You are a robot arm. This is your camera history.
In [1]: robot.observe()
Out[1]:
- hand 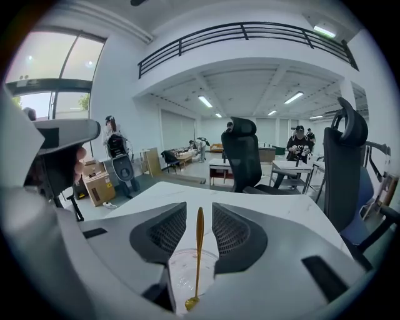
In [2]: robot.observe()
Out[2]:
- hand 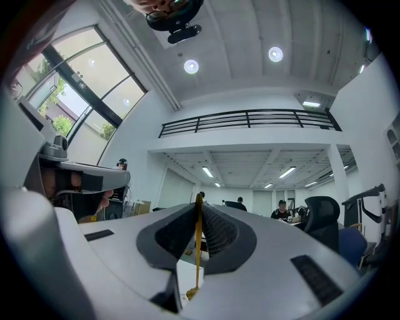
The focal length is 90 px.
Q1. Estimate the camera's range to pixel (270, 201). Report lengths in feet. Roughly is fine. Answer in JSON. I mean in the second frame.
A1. {"answer_ft": 16}

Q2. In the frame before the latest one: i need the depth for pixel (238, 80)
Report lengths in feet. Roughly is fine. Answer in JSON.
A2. {"answer_ft": 7}

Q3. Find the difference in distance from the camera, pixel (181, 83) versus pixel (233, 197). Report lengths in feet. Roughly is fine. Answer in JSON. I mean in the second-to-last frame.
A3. {"answer_ft": 6}

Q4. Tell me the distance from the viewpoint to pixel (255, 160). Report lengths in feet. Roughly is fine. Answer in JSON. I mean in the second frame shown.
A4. {"answer_ft": 9}

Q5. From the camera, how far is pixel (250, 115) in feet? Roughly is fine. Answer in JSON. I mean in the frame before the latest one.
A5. {"answer_ft": 17}

